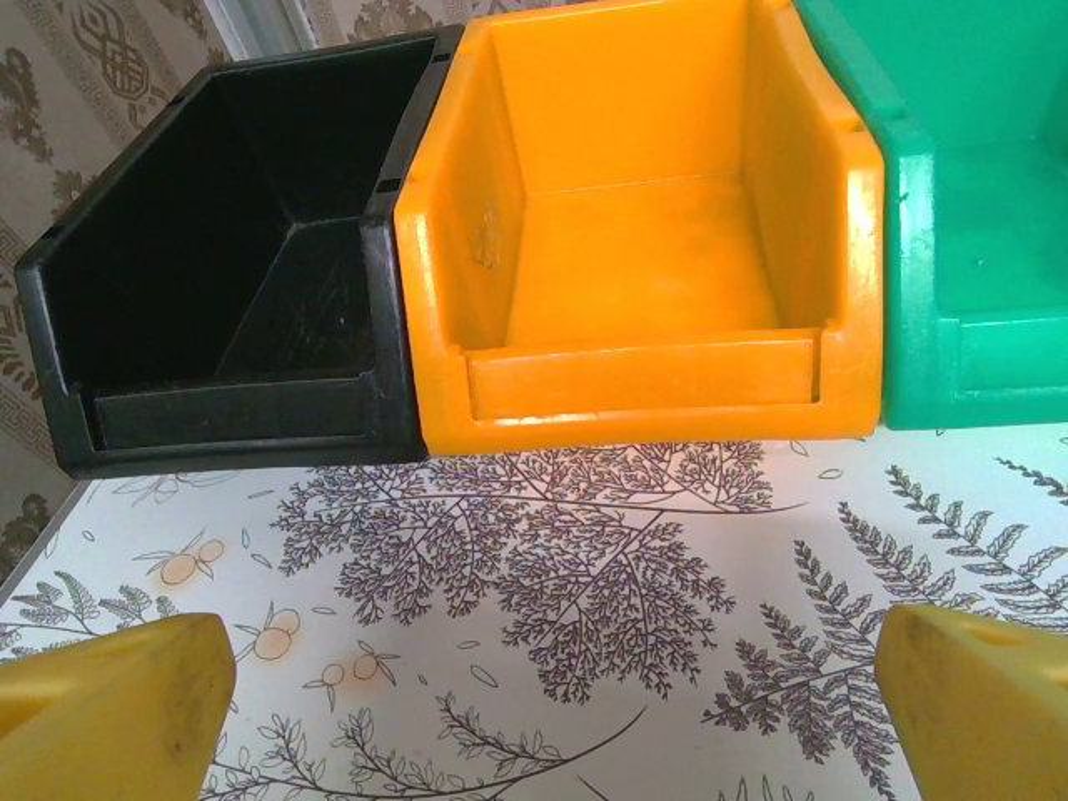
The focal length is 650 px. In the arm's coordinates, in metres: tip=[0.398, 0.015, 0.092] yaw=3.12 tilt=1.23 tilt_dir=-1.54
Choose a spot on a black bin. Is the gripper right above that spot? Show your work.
Black bin: pixel (212, 301)
Where the gripper would land: (603, 779)
Gap right in the picture ≈ -0.147 m
Gap up in the picture ≈ 0.176 m
Picture right, in the arm's axes = (cos(yaw), sin(yaw)) = (cos(3.12), sin(3.12)) = (-1.000, 0.022)
Picture up, in the arm's axes = (-sin(yaw), cos(yaw)) = (-0.022, -1.000)
Move = gap right * picture right + gap up * picture up = -0.147 * (-1.000, 0.022) + 0.176 * (-0.022, -1.000) = (0.143, -0.179) m
New position = tip + move = (0.398, 0.015) + (0.143, -0.179) = (0.541, -0.164) m
Length of the move = sqrt(0.143^2 + (-0.179)^2) = 0.229 m
Lined up (within 0.02 m)? 0.229 >= 0.02, so no
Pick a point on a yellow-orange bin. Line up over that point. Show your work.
Yellow-orange bin: pixel (639, 217)
Where the gripper would land: (603, 779)
Gap right in the picture ≈ 0.032 m
Gap up in the picture ≈ 0.213 m
Picture right, in the arm's axes = (cos(yaw), sin(yaw)) = (cos(3.12), sin(3.12)) = (-1.000, 0.022)
Picture up, in the arm's axes = (-sin(yaw), cos(yaw)) = (-0.022, -1.000)
Move = gap right * picture right + gap up * picture up = 0.032 * (-1.000, 0.022) + 0.213 * (-0.022, -1.000) = (-0.037, -0.212) m
New position = tip + move = (0.398, 0.015) + (-0.037, -0.212) = (0.361, -0.197) m
Length of the move = sqrt((-0.037)^2 + (-0.212)^2) = 0.215 m
Lined up to begin with (within 0.02 m)? 0.215 >= 0.02, so no
